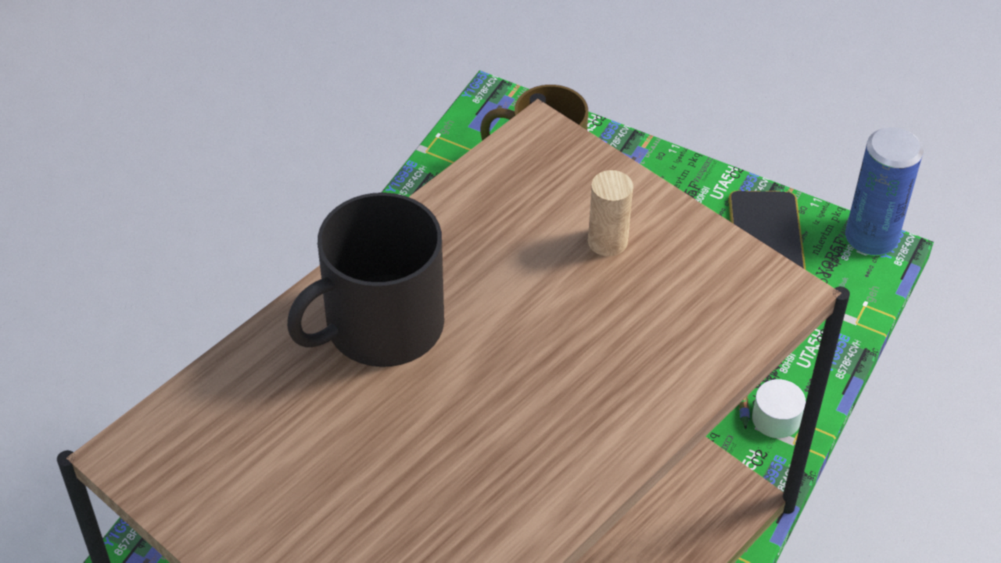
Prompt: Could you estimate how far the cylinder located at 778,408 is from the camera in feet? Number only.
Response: 5.0

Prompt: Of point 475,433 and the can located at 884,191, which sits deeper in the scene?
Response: can located at 884,191

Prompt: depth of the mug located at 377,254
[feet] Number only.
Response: 4.1

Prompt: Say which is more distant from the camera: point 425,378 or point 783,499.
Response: point 783,499

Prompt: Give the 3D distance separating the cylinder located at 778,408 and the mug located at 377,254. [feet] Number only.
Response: 1.5

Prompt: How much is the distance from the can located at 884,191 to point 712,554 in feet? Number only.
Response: 1.3

